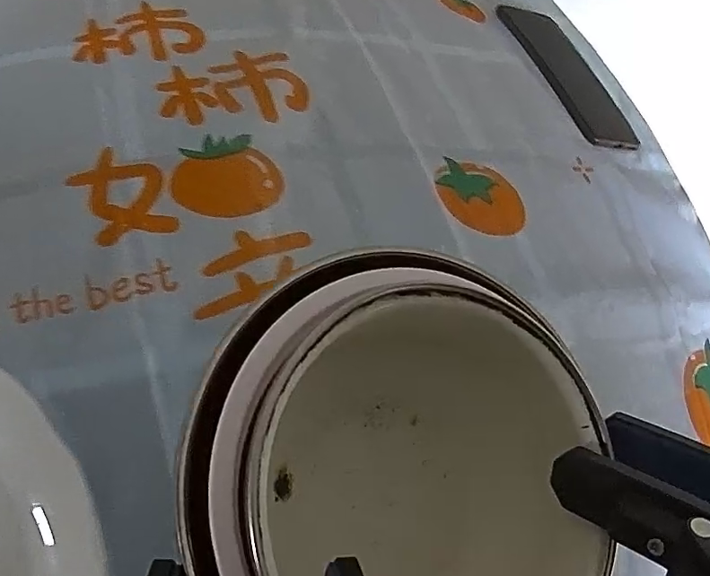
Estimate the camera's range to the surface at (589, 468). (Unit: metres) 0.137
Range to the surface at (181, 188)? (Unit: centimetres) 26.0
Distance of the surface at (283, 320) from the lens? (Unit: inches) 4.8
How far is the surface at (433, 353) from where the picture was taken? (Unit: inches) 6.2
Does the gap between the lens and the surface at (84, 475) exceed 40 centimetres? No
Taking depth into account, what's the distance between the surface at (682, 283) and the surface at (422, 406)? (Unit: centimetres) 32.6
